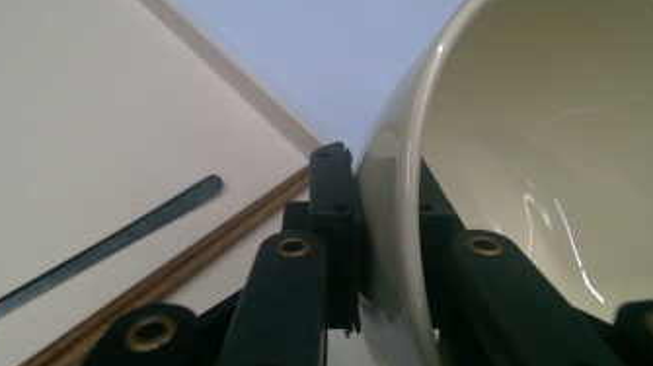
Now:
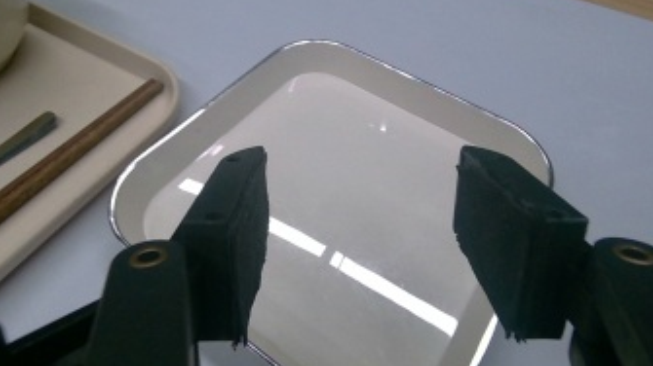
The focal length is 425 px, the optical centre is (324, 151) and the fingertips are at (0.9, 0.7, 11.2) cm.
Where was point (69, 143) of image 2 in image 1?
[233, 220]
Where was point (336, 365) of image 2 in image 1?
out of view
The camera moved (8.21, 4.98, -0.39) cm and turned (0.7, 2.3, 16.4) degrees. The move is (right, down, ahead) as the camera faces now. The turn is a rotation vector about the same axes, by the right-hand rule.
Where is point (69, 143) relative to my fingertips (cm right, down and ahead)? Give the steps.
In image 1: (233, 220)
Lens distortion: small
Without the rotation = (233, 220) rotated by (-0.7, -2.3, -16.4) degrees = (239, 251)
Parallax in x = 239 − 69 = 170 px
Pixels from centre = 239 − 324 = -85 px
Depth = (focal length × move right − pixels from centre × move ahead) / parallax = (425 × 8.21 − (-85) × (-0.39)) / 170 = (3489.25 − 33.15) / 170 = 3456.1 / 170 = 20.3 cm
Right of the camera ≈ -12.3 cm
Down from the camera ≈ -0.4 cm
Offset = (right, down, depth) − fingertips = (-12.3, -0.4, 20.3) − (0.9, 0.7, 11.2) = (-13.2, -1.1, 9.1) cm
Between the fingers? no
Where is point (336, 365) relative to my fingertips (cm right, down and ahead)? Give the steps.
In image 1: out of view, so can't triangulate
Depth ≈ 15.2 cm
Right of the camera = (x − centre x) × depth / focal length = (336 − 324) × 15.2 / 425 = 0.4 cm
Down from the camera = (y − centre y) × depth / focal length = (365 − 151) × 15.2 / 425 = 7.7 cm
Offset = (right, down, depth) − fingertips = (0.4, 7.7, 15.2) − (0.9, 0.7, 11.2) = (-0.5, 7.0, 4.0) cm
Between the fingers? no
